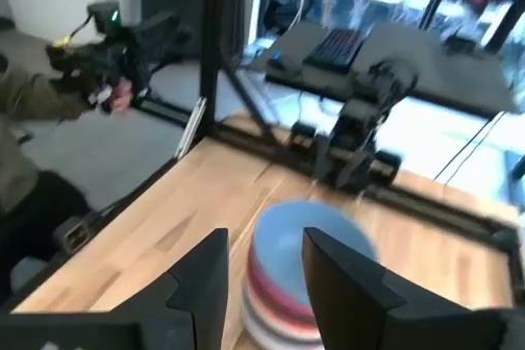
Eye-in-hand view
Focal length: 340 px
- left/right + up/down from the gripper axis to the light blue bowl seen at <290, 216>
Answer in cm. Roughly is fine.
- 6 centimeters to the right, 14 centimeters down
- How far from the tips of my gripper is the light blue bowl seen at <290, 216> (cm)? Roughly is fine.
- Approx. 33 centimeters
